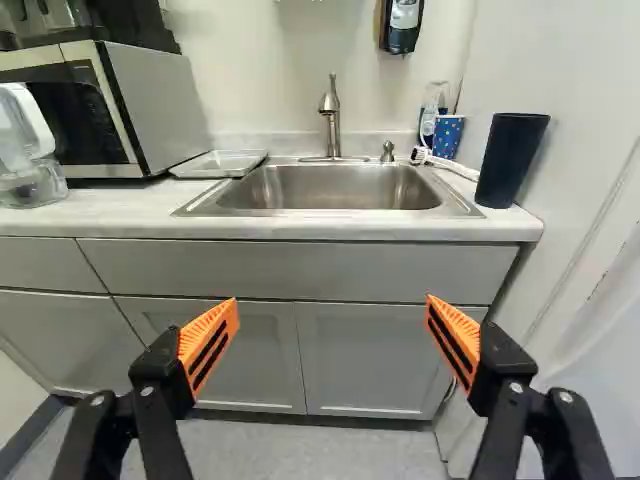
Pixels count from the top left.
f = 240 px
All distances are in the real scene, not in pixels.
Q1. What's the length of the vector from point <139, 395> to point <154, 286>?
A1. 57.3cm

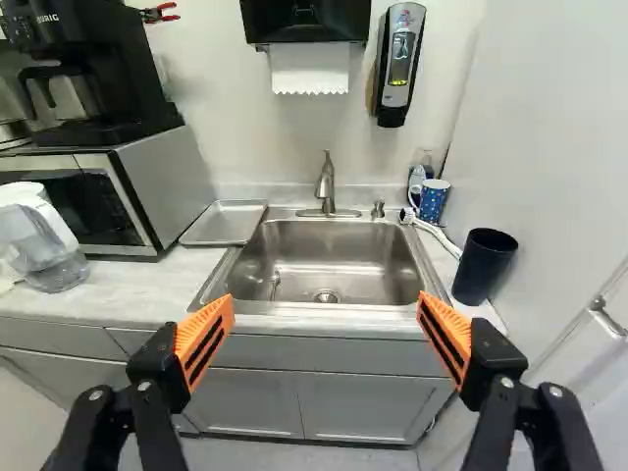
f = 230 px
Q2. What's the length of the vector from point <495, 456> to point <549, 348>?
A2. 47.2cm

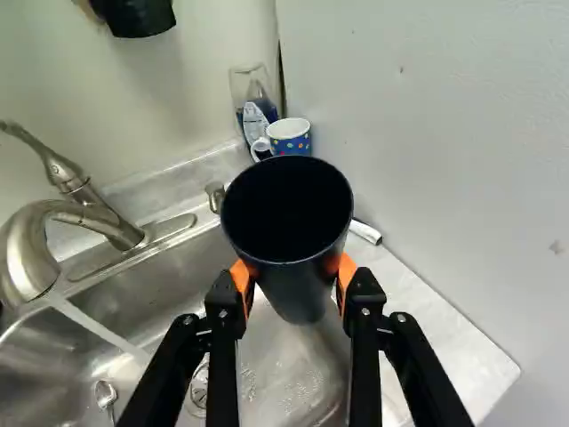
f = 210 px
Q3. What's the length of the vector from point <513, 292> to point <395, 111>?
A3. 24.1cm

